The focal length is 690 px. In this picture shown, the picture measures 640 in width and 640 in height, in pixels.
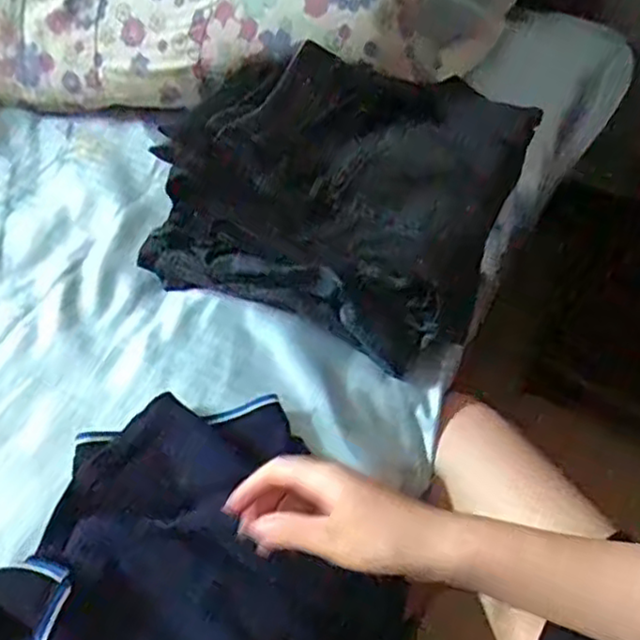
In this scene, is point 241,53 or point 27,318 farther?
point 241,53

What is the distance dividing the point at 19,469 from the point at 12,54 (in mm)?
459

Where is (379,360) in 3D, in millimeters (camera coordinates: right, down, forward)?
(51, 35, 590)

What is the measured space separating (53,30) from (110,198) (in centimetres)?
19.7

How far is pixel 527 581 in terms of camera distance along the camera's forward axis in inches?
14.92

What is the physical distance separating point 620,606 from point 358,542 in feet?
0.467

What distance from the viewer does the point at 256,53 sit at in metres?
0.677

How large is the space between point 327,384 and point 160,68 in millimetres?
372

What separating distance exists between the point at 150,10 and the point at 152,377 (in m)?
0.379

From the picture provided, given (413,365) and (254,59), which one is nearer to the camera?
(413,365)

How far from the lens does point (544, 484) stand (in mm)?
562

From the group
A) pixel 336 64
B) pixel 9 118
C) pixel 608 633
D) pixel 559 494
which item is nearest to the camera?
pixel 608 633

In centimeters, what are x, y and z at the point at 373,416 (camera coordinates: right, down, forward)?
(4.5, 8.1, 57.9)

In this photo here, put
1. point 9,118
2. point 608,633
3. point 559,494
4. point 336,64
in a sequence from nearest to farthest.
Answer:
point 608,633
point 559,494
point 336,64
point 9,118

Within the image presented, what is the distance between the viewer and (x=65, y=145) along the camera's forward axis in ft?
2.450

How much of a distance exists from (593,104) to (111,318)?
2.556ft

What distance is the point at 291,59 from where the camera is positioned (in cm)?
67.6

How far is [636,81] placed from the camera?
3.273 feet

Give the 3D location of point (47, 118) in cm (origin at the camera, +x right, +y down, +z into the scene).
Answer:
(-30.2, -22.3, 77.5)

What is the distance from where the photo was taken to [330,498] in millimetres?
406

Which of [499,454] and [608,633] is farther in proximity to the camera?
[499,454]

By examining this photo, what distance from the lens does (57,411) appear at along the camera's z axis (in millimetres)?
560

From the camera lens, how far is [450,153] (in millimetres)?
719
